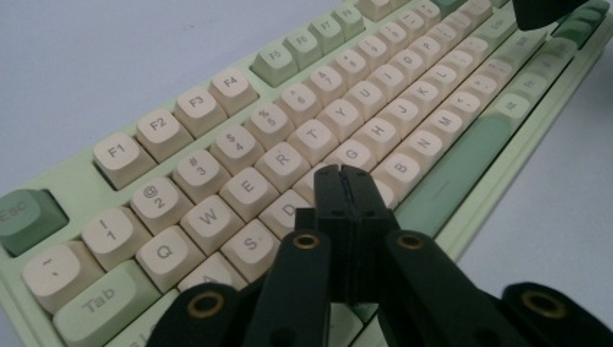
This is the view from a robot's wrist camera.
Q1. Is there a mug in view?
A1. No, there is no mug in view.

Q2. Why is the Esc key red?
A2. It's green, not red.

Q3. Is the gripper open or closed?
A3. The gripper is closed, with its fingertips together.

Q4. Is distance camera to pixel [405, 142] smaller than 20 centimeters? (Y/N)
A4. Y

